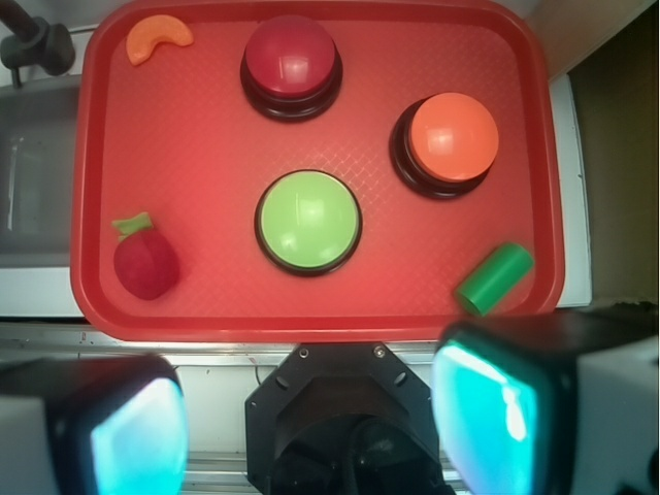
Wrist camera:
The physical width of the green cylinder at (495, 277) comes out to 0.031 meters.
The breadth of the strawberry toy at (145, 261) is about 0.044 meters.
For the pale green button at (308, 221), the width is 0.081 meters.
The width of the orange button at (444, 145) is 0.071 meters.
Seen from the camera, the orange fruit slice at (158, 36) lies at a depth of 0.283 meters.
